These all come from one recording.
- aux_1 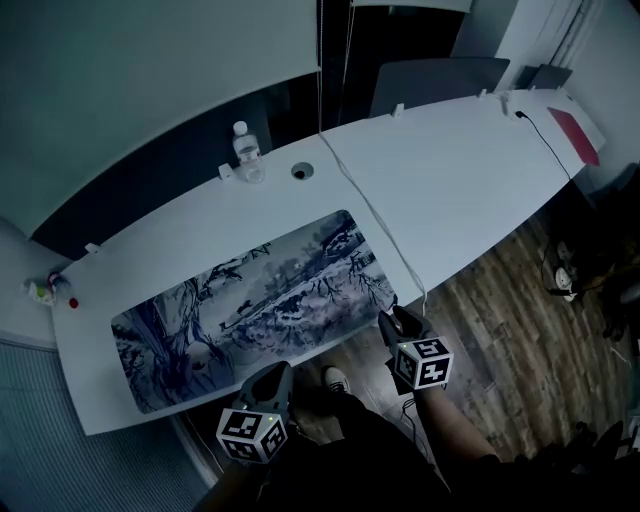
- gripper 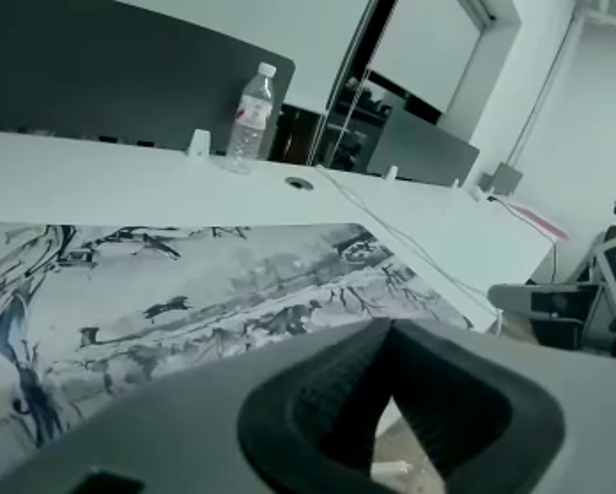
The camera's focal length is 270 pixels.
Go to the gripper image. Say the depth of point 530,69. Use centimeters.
The camera sees point 530,69 at a depth of 116 cm.
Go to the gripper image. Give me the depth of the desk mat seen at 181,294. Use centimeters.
The distance between the camera and the desk mat seen at 181,294 comes out to 28 cm.
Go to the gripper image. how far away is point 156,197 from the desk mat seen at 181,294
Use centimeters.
A straight line from the desk mat seen at 181,294 to point 156,197 would be 19 cm long.
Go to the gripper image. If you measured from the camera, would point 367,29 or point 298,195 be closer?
Looking at point 367,29 and point 298,195, the camera sits closer to point 298,195.
